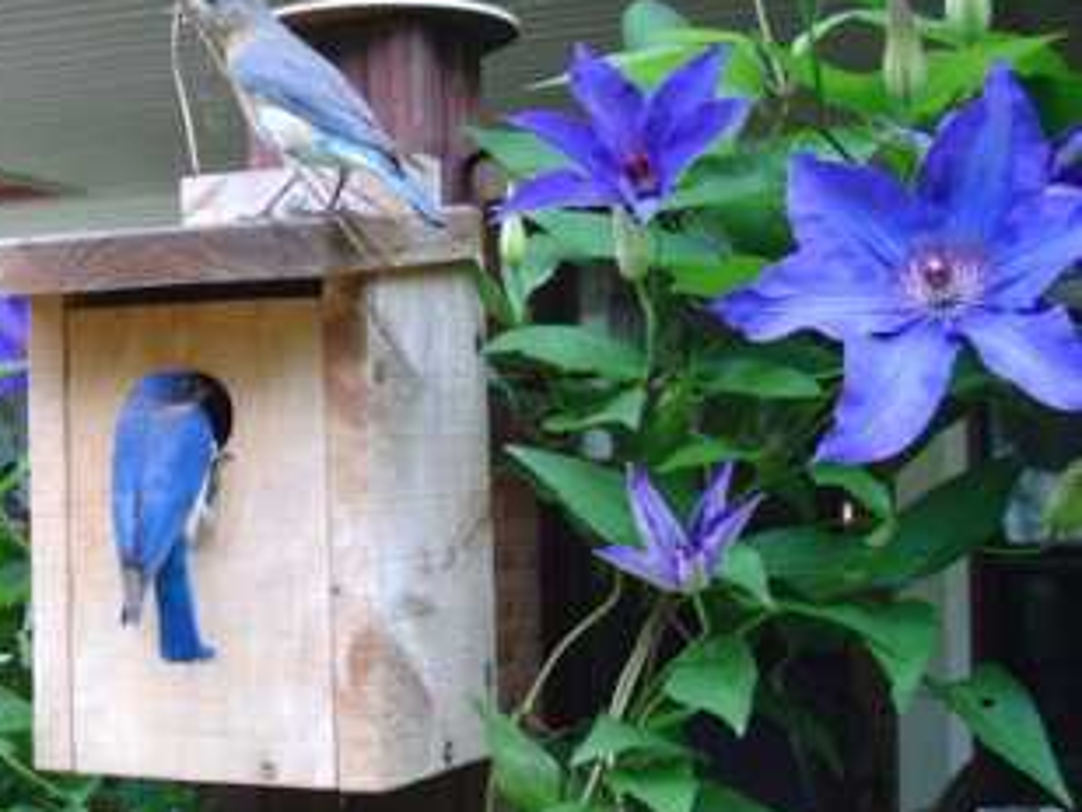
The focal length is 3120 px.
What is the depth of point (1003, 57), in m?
1.460
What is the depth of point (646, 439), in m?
1.539
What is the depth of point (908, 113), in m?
1.488
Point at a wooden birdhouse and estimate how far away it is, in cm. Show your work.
Pixel: (292, 498)
Edge pixels: (222, 225), (313, 785)
Size in pixels = sqrt((313 - 222)**2 + (785 - 225)**2) = 567 px
Physical size ~ 29.1 cm
Distance from the camera = focal length * physical size / size in pixels = 3120 * 29.1 / 567 = 160.1 cm
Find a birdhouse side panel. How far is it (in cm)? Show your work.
Pixel: (407, 526)
Edge pixels: (407, 274), (407, 782)
Size in pixels = 782 - 274 = 508 px
Physical size ~ 25.9 cm
Distance from the camera = focal length * physical size / size in pixels = 3120 * 25.9 / 508 = 159.1 cm
